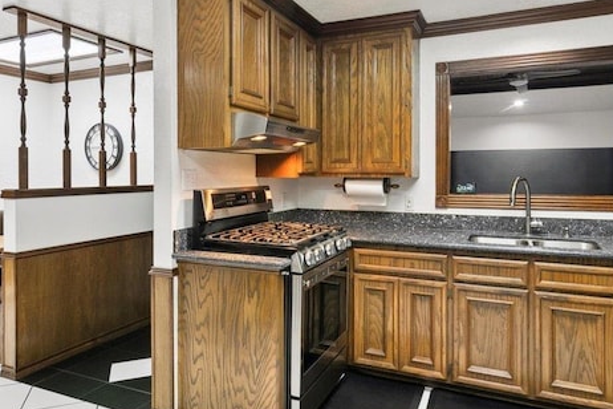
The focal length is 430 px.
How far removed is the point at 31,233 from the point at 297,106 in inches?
77.9

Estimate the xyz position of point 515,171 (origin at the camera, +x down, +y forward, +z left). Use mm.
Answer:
(-236, 3072, -1494)

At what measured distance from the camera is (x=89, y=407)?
2.54 m

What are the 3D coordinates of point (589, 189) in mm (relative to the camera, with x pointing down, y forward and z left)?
(-106, 2872, -1888)

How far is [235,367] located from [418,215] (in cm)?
173

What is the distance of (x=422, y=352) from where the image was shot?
268 cm

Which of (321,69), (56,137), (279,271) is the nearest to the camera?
(279,271)

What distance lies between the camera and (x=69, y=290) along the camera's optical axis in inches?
127

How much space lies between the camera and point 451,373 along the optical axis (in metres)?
2.62

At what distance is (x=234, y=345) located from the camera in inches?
87.9

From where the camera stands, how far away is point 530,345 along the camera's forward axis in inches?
96.0

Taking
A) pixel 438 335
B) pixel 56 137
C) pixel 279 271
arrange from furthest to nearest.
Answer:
1. pixel 56 137
2. pixel 438 335
3. pixel 279 271

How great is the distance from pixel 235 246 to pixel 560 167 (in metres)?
2.26

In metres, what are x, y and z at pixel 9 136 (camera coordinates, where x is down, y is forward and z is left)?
(-0.76, 4.73, 3.26)

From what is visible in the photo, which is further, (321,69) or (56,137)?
(56,137)

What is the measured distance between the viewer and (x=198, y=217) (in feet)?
7.93

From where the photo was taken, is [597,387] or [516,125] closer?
[597,387]

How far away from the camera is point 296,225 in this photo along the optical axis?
2934 mm

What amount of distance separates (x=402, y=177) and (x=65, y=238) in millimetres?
2504

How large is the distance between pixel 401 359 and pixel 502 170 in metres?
1.50

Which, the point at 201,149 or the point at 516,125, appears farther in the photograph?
the point at 516,125

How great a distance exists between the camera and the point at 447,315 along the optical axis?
2.60m

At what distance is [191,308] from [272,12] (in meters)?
1.77
